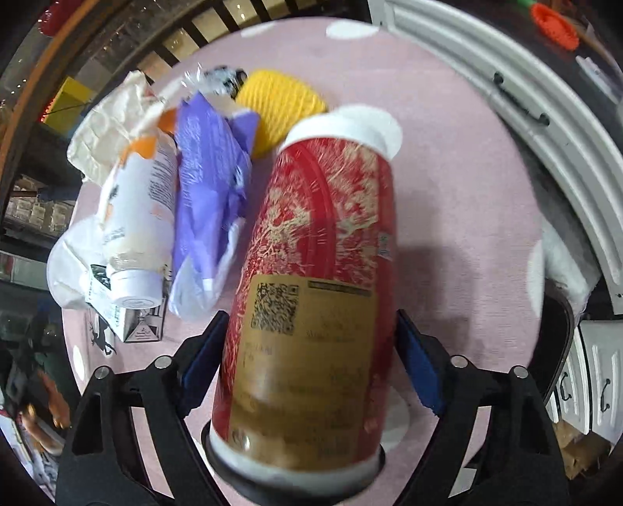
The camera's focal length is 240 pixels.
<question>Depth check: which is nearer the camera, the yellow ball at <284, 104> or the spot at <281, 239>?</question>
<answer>spot at <281, 239></answer>
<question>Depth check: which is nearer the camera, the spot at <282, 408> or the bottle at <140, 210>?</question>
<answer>spot at <282, 408></answer>
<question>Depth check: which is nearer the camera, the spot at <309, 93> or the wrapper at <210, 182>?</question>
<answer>wrapper at <210, 182></answer>
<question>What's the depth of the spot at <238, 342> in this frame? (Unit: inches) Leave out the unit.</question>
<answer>3</answer>
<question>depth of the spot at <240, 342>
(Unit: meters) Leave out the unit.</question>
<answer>0.08</answer>
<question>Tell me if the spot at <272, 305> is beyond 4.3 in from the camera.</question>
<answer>no</answer>
